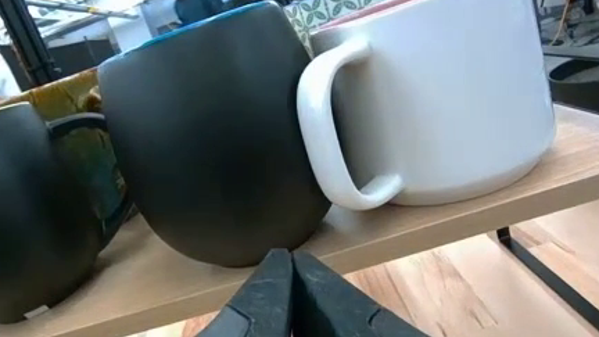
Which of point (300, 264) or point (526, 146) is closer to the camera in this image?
point (300, 264)

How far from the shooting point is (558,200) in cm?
22.2

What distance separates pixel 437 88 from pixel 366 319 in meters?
0.15

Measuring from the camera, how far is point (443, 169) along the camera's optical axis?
0.21m

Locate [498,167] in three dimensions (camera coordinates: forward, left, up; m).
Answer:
(0.214, -0.089, 0.000)

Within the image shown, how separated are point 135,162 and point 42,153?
7.8 centimetres

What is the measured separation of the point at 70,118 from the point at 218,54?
4.95 inches

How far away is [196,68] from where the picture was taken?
0.18 metres

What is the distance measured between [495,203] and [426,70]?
0.07 m

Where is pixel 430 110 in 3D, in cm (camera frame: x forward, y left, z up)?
(20.4, -5.6, 2.5)

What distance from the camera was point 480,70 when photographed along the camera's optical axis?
0.651 feet

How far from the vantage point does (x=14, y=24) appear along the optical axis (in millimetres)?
661

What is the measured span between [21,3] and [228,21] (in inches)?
26.09

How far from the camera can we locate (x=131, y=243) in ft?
0.97

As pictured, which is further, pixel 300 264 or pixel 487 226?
pixel 487 226

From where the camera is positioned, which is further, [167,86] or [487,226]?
[487,226]

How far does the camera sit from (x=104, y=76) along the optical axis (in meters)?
0.19

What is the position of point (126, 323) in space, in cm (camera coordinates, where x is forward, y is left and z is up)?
(21.6, 8.7, -7.8)

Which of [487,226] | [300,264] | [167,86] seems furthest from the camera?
[487,226]

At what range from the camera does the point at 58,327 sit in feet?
0.72

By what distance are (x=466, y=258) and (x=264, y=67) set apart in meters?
0.31

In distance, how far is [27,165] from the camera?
8.74 inches

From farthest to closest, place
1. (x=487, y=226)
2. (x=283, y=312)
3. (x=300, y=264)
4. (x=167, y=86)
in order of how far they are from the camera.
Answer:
1. (x=487, y=226)
2. (x=167, y=86)
3. (x=300, y=264)
4. (x=283, y=312)
